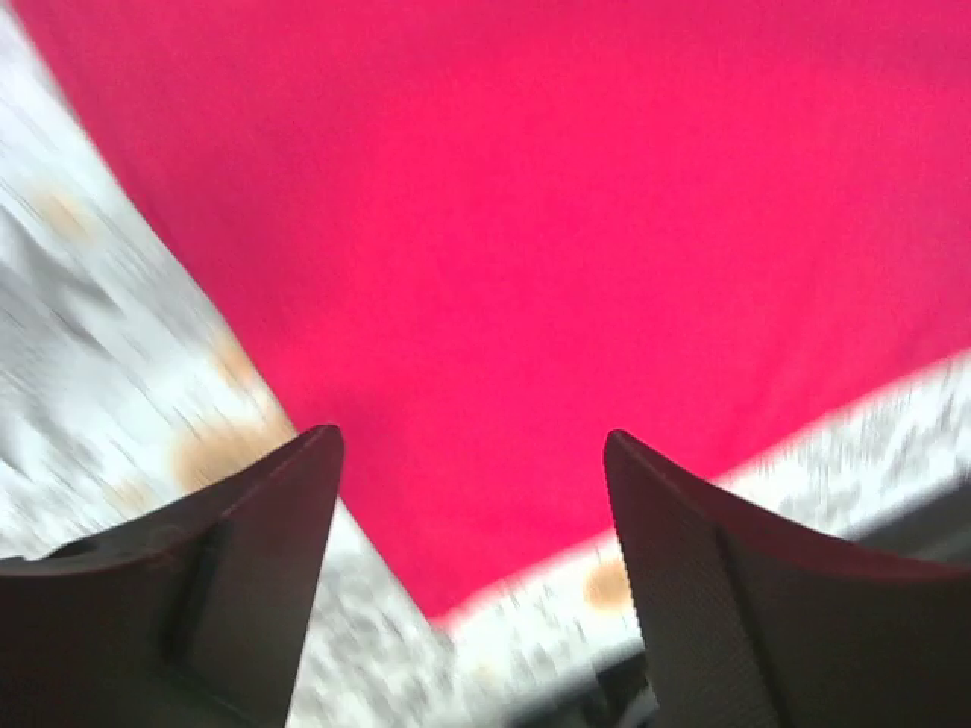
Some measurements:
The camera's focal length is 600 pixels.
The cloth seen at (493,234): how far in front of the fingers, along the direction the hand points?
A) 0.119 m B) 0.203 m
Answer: A) 0.119 m
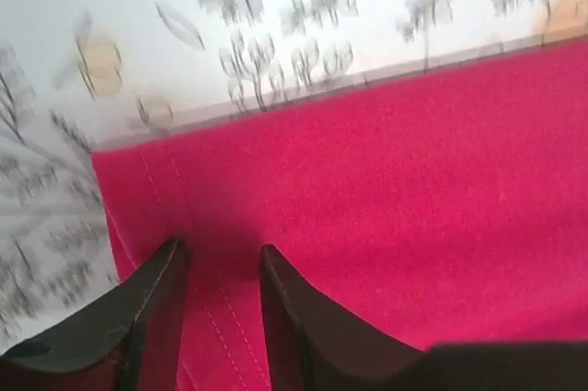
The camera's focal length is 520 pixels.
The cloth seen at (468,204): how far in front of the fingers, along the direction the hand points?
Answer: 0.015 m.
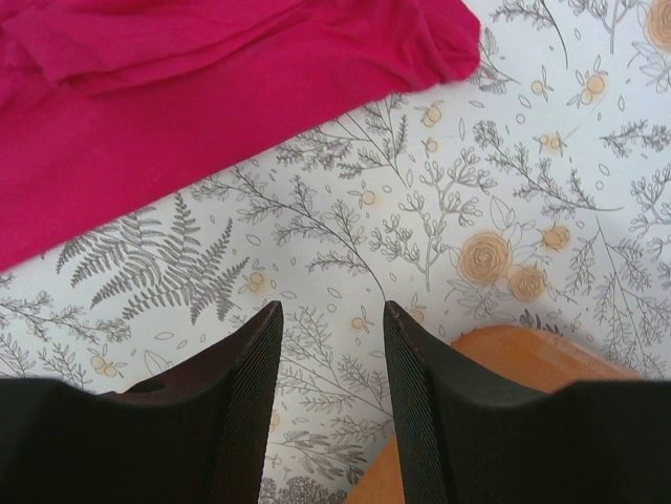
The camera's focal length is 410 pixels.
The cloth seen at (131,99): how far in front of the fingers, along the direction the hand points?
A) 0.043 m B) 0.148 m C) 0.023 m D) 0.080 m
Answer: B) 0.148 m
